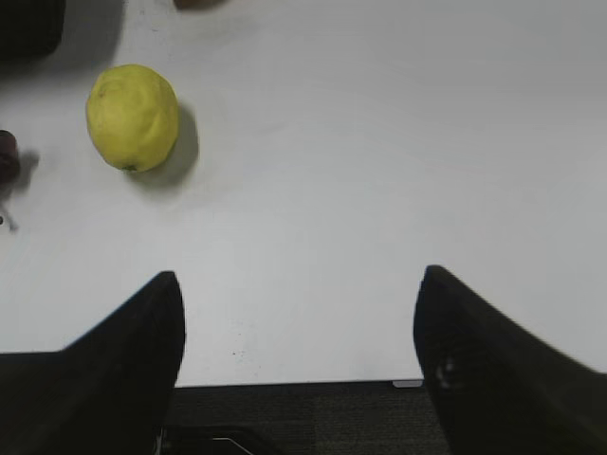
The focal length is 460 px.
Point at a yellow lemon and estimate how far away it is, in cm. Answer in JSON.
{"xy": [134, 116], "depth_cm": 33.4}
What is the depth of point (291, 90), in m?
0.40
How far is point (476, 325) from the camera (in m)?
0.09
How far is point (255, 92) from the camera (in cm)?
40.6
